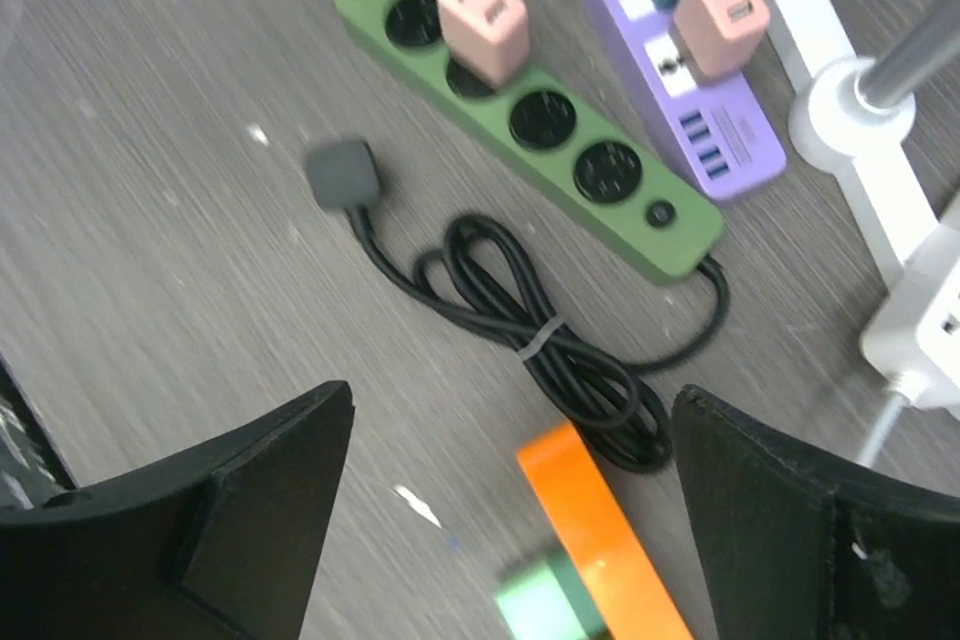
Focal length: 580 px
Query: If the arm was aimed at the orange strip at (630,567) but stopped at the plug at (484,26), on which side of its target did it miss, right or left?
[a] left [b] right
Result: a
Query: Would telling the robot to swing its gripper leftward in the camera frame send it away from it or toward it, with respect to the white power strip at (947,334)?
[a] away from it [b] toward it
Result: a
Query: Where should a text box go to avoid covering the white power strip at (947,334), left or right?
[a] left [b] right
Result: a
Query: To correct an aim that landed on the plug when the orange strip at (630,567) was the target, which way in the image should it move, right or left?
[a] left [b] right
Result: b
